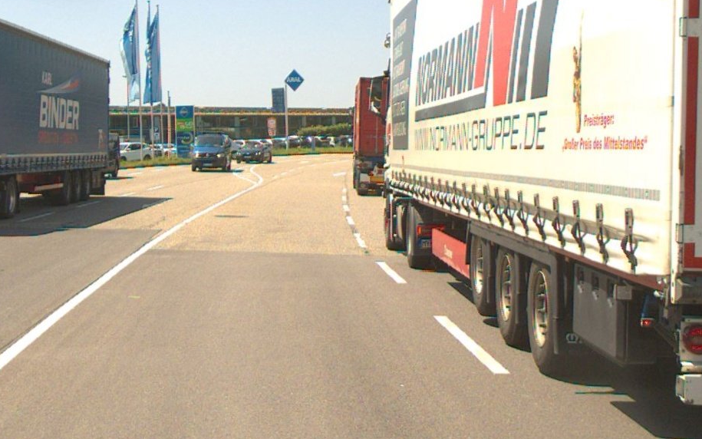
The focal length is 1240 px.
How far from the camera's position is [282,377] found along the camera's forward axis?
8577mm

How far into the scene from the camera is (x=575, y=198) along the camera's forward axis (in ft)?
25.3

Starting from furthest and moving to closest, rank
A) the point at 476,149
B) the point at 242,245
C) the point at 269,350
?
the point at 242,245 → the point at 476,149 → the point at 269,350

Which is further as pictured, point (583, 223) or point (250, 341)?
point (250, 341)

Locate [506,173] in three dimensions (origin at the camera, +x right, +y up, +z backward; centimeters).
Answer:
(121, 34, -977)

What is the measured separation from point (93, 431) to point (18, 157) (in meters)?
20.7

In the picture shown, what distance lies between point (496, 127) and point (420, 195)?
5.75m

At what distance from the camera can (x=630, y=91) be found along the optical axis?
21.4 feet

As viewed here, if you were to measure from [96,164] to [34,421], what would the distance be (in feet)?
96.2

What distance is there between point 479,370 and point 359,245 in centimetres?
1230

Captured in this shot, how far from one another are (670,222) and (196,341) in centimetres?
511

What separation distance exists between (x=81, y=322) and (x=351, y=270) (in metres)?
5.90

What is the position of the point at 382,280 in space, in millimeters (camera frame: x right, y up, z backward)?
(379, -703, -15255)

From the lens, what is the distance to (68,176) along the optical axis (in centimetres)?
3227

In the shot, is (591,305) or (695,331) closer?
(695,331)

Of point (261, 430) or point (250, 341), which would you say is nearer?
point (261, 430)

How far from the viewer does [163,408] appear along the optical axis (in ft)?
24.6

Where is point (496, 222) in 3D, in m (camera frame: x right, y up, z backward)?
(1.21, -0.03, -10.49)

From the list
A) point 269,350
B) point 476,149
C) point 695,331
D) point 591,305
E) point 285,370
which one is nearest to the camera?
point 695,331

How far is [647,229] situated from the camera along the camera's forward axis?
248 inches

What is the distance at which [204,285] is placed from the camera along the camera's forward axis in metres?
14.3

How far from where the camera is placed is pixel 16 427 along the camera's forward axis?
270 inches

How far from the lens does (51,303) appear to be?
12579mm
